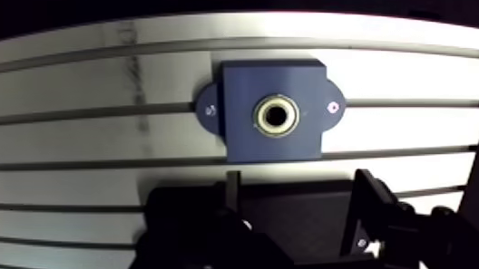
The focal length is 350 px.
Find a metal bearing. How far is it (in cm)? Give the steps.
Pixel: (277, 110)
Edge pixels: (254, 115), (298, 115)
Span in the image = 298 − 254 = 44 px
Real span ≈ 3.3 cm
Depth = focal length × real span ÷ span in the image = 350 × 3.3 ÷ 44 = 26.2 cm
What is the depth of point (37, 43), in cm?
24.3
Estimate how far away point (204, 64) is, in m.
0.261
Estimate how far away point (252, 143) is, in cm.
26.5
